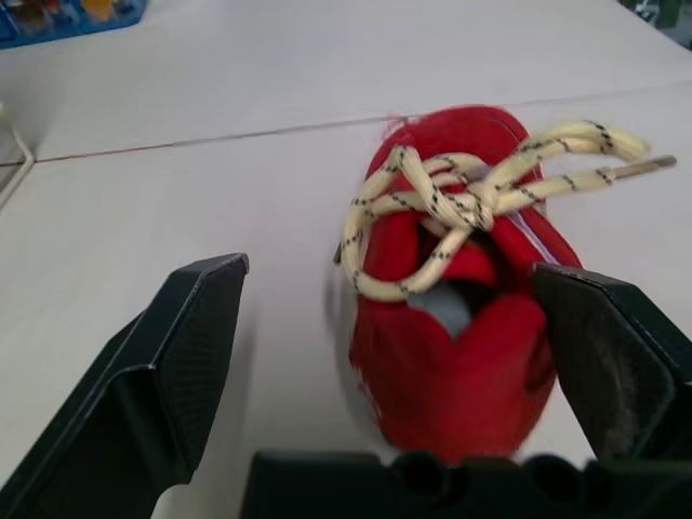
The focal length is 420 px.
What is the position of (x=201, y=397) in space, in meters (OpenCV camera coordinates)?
(-0.025, 0.024, 0.073)

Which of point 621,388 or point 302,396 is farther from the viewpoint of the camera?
point 302,396

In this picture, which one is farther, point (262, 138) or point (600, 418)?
point (262, 138)

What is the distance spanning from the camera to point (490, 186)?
0.348ft

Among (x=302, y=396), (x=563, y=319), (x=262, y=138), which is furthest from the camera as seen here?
(x=262, y=138)

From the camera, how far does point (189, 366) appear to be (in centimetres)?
6.9

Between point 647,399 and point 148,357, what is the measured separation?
74 mm

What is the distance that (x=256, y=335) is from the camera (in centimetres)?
15.1

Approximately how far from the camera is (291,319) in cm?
15.4

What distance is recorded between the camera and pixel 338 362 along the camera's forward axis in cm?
14.1

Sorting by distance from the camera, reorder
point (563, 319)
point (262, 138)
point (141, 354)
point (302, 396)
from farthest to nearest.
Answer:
1. point (262, 138)
2. point (302, 396)
3. point (563, 319)
4. point (141, 354)

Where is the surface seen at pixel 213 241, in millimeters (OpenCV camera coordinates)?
(-58, -7, 190)

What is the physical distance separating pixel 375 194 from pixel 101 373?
78mm

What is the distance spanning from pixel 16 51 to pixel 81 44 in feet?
0.225

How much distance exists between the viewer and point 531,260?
103mm

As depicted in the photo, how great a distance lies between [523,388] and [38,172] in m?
0.289

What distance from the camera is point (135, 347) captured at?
0.204ft

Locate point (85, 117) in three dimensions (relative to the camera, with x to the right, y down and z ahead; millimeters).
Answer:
(-181, -99, 295)

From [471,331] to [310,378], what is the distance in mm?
65

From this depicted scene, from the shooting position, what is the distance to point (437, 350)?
0.087 meters

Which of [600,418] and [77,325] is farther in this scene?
[77,325]

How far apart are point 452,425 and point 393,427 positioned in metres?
0.020

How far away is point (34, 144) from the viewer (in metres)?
0.279
